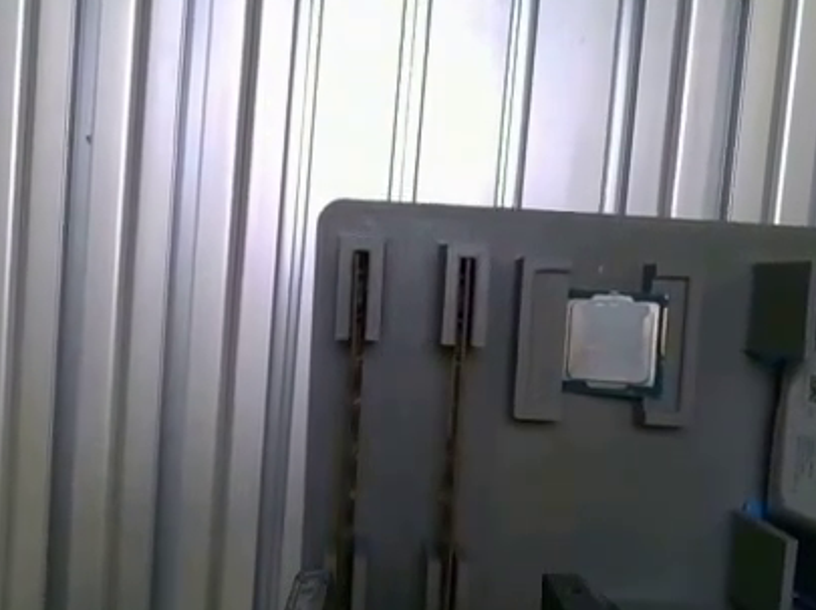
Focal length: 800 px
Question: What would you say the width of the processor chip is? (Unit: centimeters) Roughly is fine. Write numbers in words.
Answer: Three centimetres

